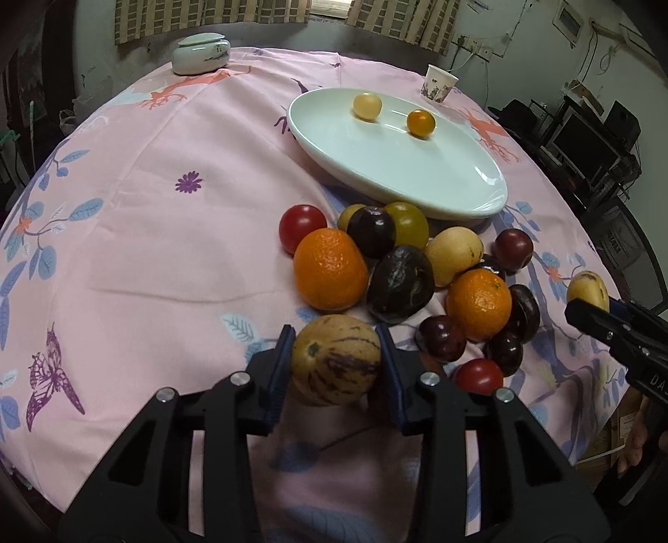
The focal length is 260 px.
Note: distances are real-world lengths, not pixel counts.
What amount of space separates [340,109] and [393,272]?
0.844ft

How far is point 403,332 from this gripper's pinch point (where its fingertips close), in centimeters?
4.6

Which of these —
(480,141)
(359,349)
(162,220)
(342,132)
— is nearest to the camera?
(359,349)

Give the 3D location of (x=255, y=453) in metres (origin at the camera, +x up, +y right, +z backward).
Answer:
(-0.088, -0.037, -0.092)

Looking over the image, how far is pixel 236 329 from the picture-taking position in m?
0.13

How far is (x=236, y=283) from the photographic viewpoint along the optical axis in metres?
0.15

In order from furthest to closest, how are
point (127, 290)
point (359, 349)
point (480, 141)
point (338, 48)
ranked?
1. point (338, 48)
2. point (480, 141)
3. point (127, 290)
4. point (359, 349)

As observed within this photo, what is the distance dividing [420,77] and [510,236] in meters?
0.65

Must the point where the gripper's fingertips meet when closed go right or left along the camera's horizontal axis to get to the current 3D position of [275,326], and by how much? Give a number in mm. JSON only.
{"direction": "left", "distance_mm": 32}

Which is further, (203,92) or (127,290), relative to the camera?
(203,92)

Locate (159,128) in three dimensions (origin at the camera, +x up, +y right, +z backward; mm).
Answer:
(166, -214, -227)

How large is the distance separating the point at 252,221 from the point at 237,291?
5.6cm

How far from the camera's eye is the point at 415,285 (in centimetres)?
13.9

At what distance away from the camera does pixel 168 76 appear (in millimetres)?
352

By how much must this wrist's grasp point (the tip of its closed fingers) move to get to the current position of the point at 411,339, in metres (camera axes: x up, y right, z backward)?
(-0.010, 0.047, -0.016)

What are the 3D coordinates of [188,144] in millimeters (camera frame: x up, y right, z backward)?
(127, -153, -216)

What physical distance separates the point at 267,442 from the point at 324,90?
353 mm

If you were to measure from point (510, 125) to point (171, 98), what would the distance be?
140.0 centimetres

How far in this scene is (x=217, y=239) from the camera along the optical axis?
0.16m

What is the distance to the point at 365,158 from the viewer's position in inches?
9.43

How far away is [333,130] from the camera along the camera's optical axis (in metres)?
0.26

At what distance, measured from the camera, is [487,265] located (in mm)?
164

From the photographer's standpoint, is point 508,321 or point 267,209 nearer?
point 508,321

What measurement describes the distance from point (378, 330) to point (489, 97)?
1563 millimetres

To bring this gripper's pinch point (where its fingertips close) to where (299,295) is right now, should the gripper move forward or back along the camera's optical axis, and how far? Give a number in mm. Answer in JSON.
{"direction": "forward", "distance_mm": 19}

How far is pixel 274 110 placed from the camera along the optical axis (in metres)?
0.27
